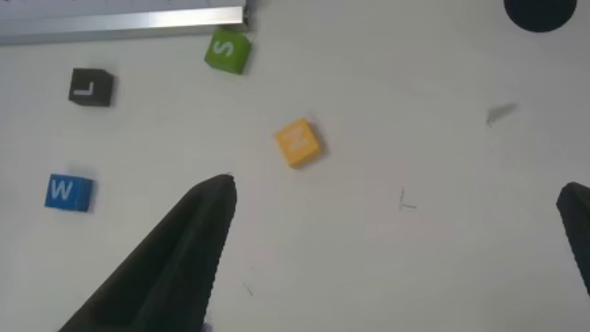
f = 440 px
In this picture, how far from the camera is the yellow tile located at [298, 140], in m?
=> 0.355 metres
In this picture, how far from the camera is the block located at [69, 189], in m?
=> 0.370 metres
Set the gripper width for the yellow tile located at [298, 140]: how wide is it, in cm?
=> 2.9 centimetres
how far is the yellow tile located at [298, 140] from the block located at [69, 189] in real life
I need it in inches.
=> 7.9 inches
